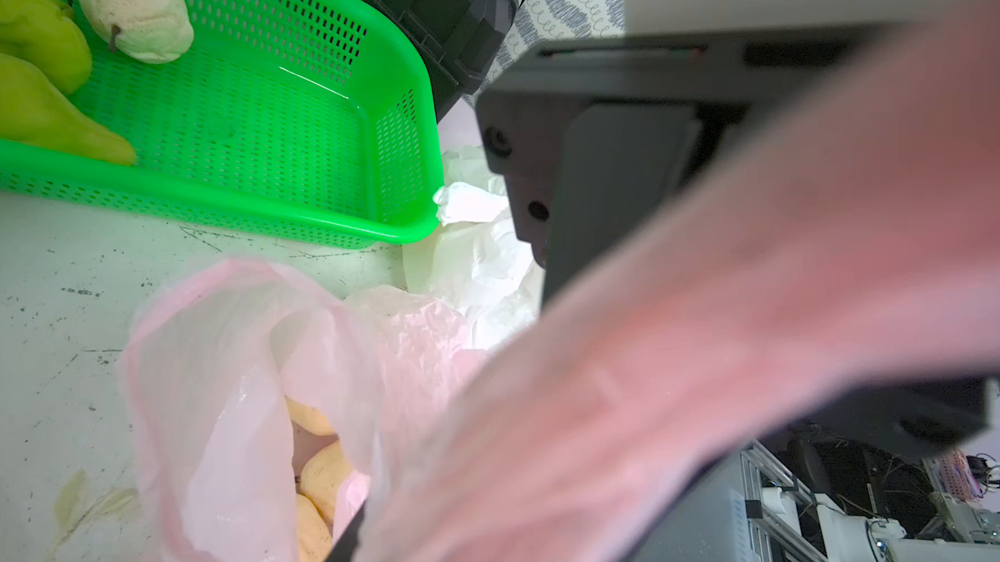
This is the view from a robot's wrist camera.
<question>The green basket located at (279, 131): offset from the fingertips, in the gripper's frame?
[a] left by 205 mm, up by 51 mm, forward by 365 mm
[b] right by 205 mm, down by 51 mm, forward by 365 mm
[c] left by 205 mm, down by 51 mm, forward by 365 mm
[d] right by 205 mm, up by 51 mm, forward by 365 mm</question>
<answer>a</answer>
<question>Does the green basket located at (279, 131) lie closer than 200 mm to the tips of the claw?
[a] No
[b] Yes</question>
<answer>a</answer>
